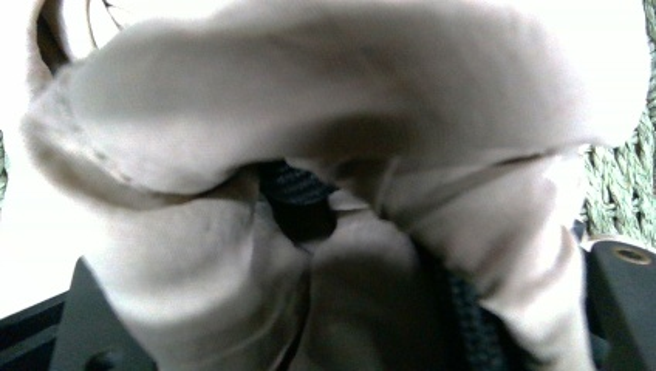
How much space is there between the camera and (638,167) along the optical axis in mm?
131

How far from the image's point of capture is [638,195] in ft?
0.430

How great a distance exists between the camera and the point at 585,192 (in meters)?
0.130

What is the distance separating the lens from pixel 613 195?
0.131 m

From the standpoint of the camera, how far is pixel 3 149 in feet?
0.395

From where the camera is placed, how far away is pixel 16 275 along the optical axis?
104 millimetres

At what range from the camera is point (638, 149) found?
0.131m
